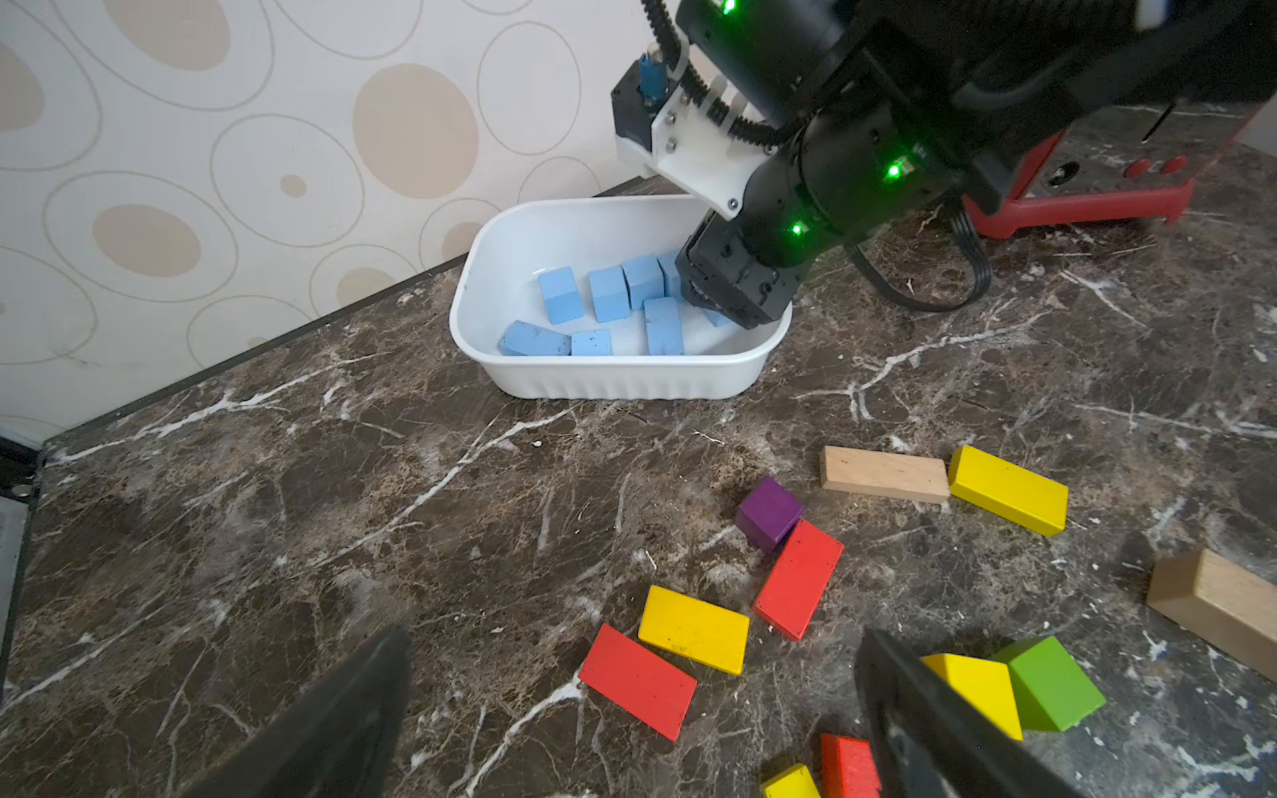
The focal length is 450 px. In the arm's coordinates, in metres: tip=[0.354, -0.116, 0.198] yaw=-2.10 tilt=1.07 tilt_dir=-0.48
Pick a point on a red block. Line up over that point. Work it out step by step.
Red block: pixel (649, 688)
Where the gripper would land: (665, 692)
Gap right in the picture ~ -0.008 m
Gap up in the picture ~ 0.002 m
Picture right, in the arm's axes = (cos(yaw), sin(yaw)) = (cos(-2.10), sin(-2.10)) = (-0.505, -0.863)
Picture up, in the arm's axes = (-sin(yaw), cos(yaw)) = (0.863, -0.505)
Move = gap right * picture right + gap up * picture up = -0.008 * (-0.505, -0.863) + 0.002 * (0.863, -0.505) = (0.006, 0.006) m
Target = tip + move = (0.354, -0.116) + (0.006, 0.006) = (0.360, -0.110) m
Distance to move = sqrt(0.006**2 + 0.006**2) = 0.008 m
Lined up already (within 0.02 m)? 0.008 < 0.02, so yes
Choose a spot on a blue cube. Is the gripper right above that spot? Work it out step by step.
Blue cube: pixel (561, 294)
Where the gripper would land: (665, 692)
Gap right in the picture ~ -0.075 m
Gap up in the picture ~ 0.264 m
Picture right, in the arm's axes = (cos(yaw), sin(yaw)) = (cos(-2.10), sin(-2.10)) = (-0.505, -0.863)
Picture up, in the arm's axes = (-sin(yaw), cos(yaw)) = (0.863, -0.505)
Move = gap right * picture right + gap up * picture up = -0.075 * (-0.505, -0.863) + 0.264 * (0.863, -0.505) = (0.266, -0.069) m
Target = tip + move = (0.354, -0.116) + (0.266, -0.069) = (0.620, -0.185) m
Distance to move = sqrt(0.266**2 + (-0.069)**2) = 0.275 m
Lined up (within 0.02 m)? 0.275 >= 0.02, so no
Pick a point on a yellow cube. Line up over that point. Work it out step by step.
Yellow cube: pixel (689, 627)
Where the gripper would land: (665, 692)
Gap right in the picture ~ 0.015 m
Gap up in the picture ~ 0.030 m
Picture right, in the arm's axes = (cos(yaw), sin(yaw)) = (cos(-2.10), sin(-2.10)) = (-0.505, -0.863)
Picture up, in the arm's axes = (-sin(yaw), cos(yaw)) = (0.863, -0.505)
Move = gap right * picture right + gap up * picture up = 0.015 * (-0.505, -0.863) + 0.030 * (0.863, -0.505) = (0.018, -0.028) m
Target = tip + move = (0.354, -0.116) + (0.018, -0.028) = (0.372, -0.144) m
Distance to move = sqrt(0.018**2 + (-0.028)**2) = 0.033 m
Lined up already (within 0.02 m)? 0.033 >= 0.02, so no
